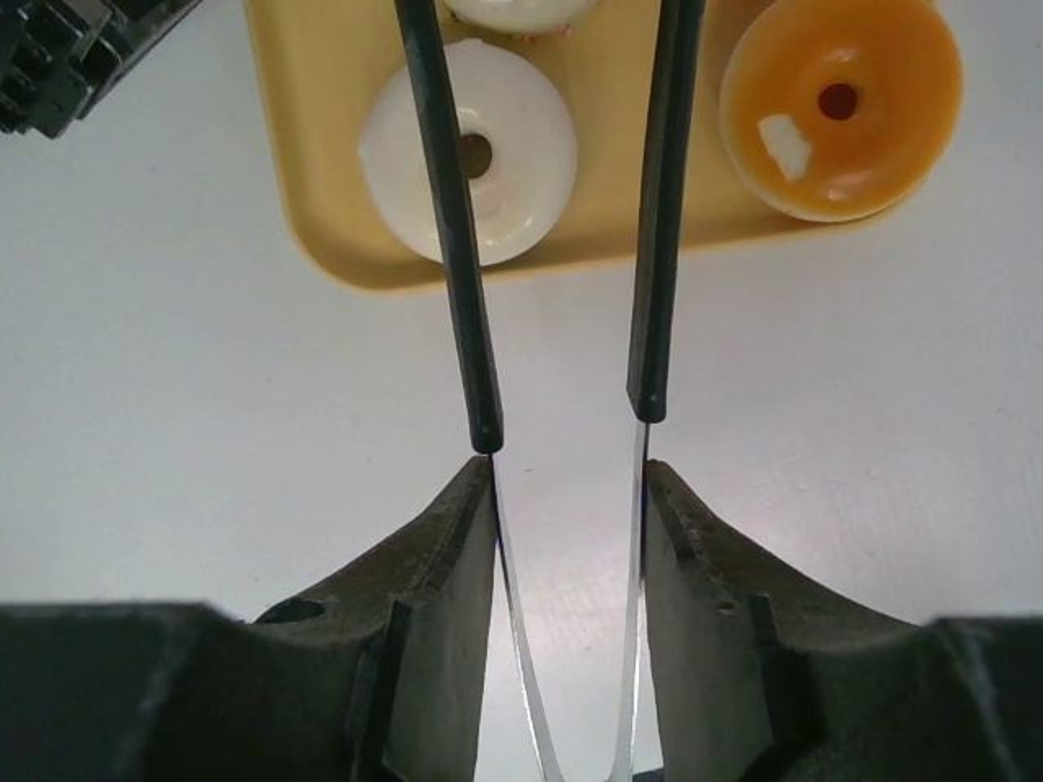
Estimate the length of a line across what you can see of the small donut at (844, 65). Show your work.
True size ≈ 6.8 cm
Edge pixels: (721, 110), (957, 110)
Apparent size = 957 - 721 = 236 px
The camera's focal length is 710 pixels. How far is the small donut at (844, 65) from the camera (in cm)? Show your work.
Depth = focal length * true size / apparent size = 710 * 6.8 / 236 = 20.5 cm
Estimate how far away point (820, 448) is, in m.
0.26
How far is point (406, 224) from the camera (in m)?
0.23
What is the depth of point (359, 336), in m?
0.28
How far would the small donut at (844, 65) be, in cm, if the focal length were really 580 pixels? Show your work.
Depth = focal length * true size / apparent size = 580 * 6.8 / 236 = 16.7 cm
